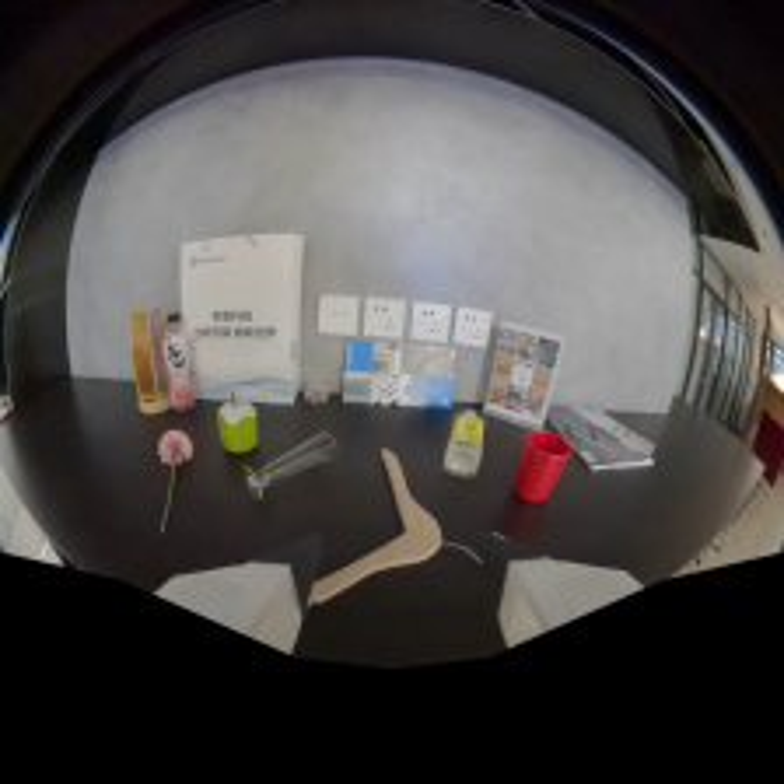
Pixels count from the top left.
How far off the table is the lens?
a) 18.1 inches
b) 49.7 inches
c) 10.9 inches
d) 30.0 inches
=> c) 10.9 inches
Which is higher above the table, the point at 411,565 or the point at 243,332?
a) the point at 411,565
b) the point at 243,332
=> b) the point at 243,332
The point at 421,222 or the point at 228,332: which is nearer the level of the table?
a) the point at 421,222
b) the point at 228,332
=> b) the point at 228,332
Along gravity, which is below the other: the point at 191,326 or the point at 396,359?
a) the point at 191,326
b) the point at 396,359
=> b) the point at 396,359
